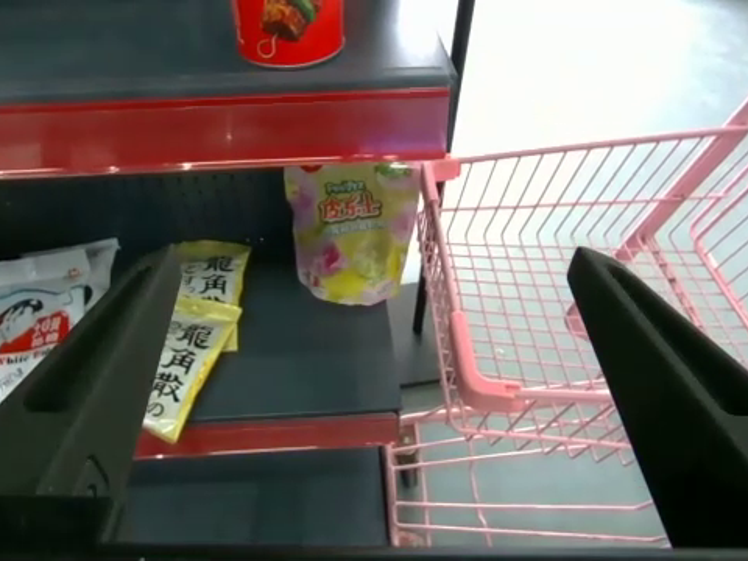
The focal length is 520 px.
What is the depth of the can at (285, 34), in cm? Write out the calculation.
Actual size ≈ 6.0 cm
Edges: (237, 34), (343, 34)
Size in pixels = 343 − 237 = 106 px
Distance = focal length × actual size ÷ size in pixels = 520 × 6.0 ÷ 106 = 29.4 cm
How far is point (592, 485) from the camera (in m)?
1.010
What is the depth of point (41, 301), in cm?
66.6
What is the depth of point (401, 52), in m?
0.303
